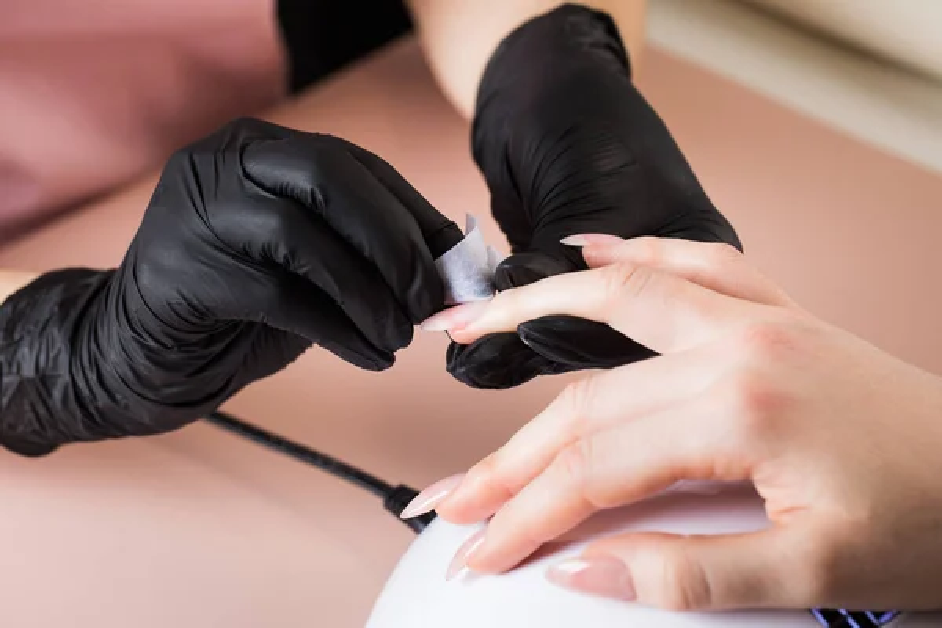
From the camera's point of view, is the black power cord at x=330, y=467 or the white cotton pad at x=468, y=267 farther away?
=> black power cord
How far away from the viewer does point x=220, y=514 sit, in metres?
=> 0.472
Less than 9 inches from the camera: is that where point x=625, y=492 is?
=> No.
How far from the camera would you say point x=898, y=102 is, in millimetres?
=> 626
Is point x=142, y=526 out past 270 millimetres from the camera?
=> Yes.
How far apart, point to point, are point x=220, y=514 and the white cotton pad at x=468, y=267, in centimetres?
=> 14.2
